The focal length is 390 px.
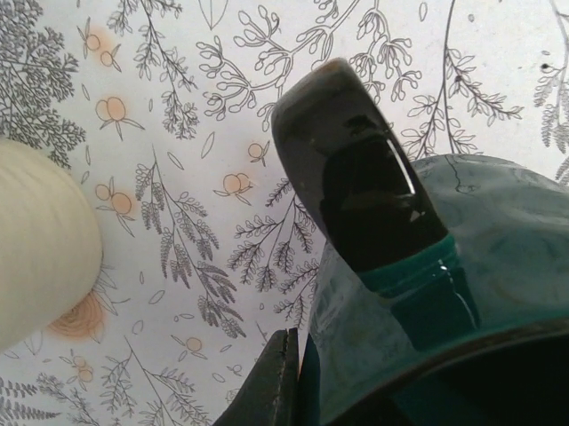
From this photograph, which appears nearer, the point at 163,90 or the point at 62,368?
the point at 163,90

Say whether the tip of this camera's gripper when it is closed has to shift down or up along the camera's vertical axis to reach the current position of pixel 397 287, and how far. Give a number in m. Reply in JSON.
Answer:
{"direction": "up", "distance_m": 0.021}

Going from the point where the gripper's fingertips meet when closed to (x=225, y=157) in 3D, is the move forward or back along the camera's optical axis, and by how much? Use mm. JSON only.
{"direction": "forward", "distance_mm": 92}

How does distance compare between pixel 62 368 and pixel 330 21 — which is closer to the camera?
pixel 330 21

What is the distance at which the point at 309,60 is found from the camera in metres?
0.167

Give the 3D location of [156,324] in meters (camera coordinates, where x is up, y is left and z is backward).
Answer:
(-0.063, 0.073, -0.222)

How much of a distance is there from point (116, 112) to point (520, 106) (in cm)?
18.4

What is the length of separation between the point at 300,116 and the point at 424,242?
0.030m

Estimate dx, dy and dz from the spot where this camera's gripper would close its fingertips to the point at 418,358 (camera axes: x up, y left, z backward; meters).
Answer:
(0.011, -0.014, 0.036)

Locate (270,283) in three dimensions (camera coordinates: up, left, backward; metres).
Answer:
(-0.037, 0.007, -0.203)

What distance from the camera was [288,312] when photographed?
0.207 metres

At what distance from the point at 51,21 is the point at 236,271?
0.146m

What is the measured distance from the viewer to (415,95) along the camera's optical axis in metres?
0.165

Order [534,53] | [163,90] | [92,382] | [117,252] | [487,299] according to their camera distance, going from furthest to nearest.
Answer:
[92,382] → [117,252] → [163,90] → [534,53] → [487,299]

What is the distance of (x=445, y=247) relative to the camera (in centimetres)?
6.7

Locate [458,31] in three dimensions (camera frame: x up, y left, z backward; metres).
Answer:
(0.075, -0.072, -0.155)

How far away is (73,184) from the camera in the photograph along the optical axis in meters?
0.197

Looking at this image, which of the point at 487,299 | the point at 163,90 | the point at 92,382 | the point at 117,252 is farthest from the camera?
the point at 92,382

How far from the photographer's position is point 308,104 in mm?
64

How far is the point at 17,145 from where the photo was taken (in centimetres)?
19.3

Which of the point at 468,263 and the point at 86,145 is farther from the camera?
the point at 86,145

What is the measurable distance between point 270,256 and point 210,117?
0.243ft

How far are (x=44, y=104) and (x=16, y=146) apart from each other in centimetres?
2.5

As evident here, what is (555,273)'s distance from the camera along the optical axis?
6.5 cm

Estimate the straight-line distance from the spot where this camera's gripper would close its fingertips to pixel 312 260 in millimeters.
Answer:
102

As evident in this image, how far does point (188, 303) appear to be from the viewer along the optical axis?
0.215 meters

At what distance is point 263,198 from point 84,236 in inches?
3.61
